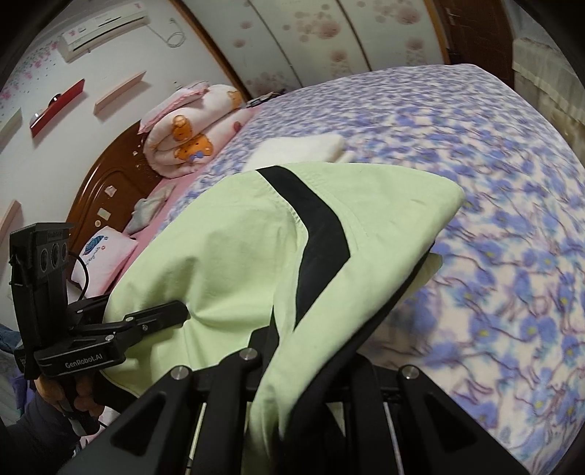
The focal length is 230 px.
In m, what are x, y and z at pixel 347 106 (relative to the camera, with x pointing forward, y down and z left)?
(0.758, -0.594, -0.224)

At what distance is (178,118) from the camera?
886 mm

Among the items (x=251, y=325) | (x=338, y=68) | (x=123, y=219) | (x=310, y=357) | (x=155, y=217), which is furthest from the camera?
(x=338, y=68)

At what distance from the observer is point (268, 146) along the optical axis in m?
0.617

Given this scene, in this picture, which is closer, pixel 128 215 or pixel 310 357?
pixel 310 357

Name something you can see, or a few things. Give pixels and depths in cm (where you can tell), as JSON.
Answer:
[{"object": "headboard", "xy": [106, 197], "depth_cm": 101.5}, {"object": "bed", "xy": [512, 183]}]

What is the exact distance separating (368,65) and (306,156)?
178.1 cm

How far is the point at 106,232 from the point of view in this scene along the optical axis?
87.0cm

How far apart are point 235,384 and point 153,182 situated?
5.356ft

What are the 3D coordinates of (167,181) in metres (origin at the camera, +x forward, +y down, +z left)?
(1.266, -0.463, 0.834)

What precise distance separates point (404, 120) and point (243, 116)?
3.664ft

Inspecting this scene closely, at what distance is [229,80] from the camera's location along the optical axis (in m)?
1.858

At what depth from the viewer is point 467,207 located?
0.994 feet

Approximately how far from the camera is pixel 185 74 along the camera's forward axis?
4.641ft

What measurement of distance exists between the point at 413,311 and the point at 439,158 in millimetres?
346

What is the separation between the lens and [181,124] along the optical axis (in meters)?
0.907

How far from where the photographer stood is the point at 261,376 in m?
0.075

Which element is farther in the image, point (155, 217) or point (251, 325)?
point (155, 217)
